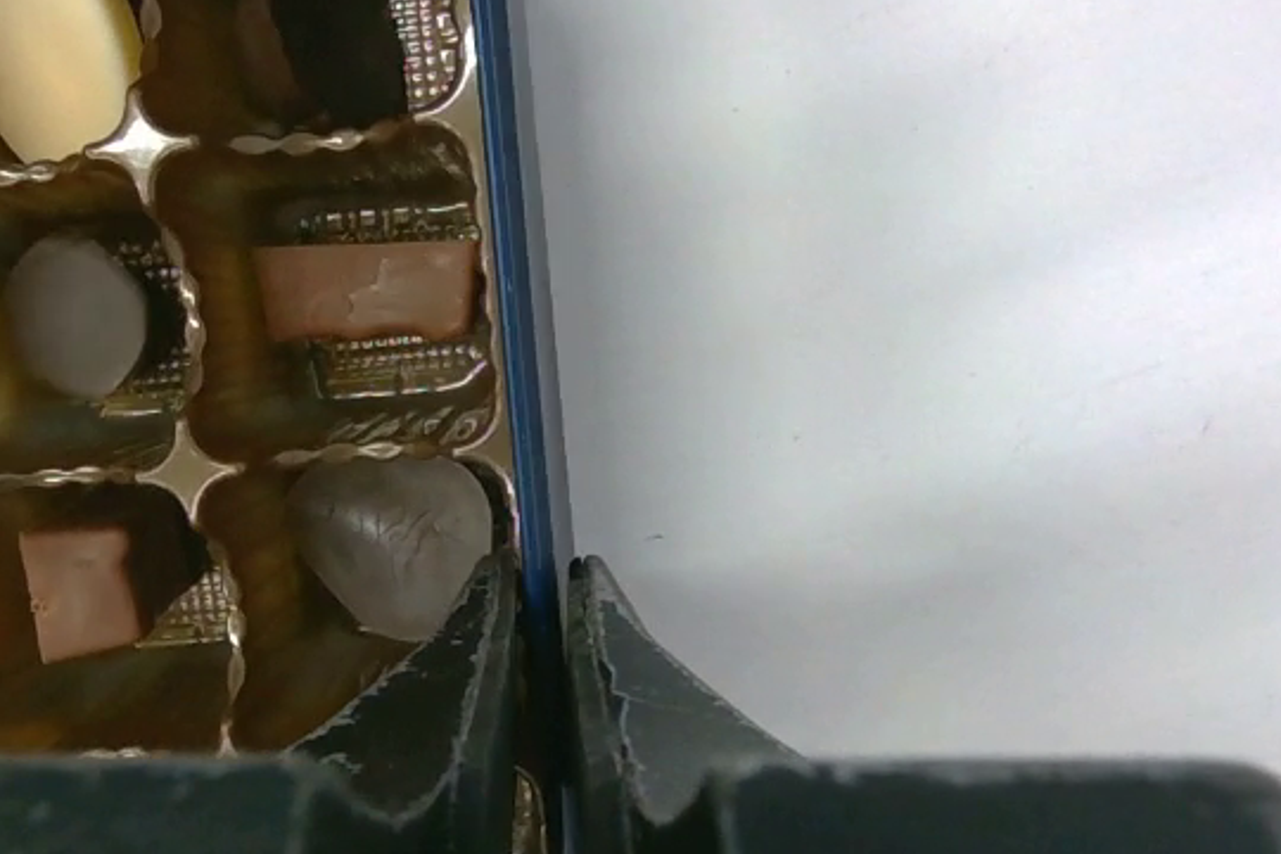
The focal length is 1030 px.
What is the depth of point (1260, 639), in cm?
18.1
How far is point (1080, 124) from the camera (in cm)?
17.2
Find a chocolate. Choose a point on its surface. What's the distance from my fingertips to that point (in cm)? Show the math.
Where the fingertips would meet: at (543, 574), depth ≈ 15.0 cm
Chocolate: at (347, 290), depth ≈ 16.0 cm
Ahead = object depth − fingertip depth = 16.0 − 15.0 = 1.0 cm
Right of the fingertips ≈ -3.1 cm
Down from the fingertips ≈ -4.3 cm
Total distance = √(ahead² + right² + down²) = √(1.0² + (-3.1)² + (-4.3)²) = 5.4 cm
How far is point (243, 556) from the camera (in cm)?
15.3
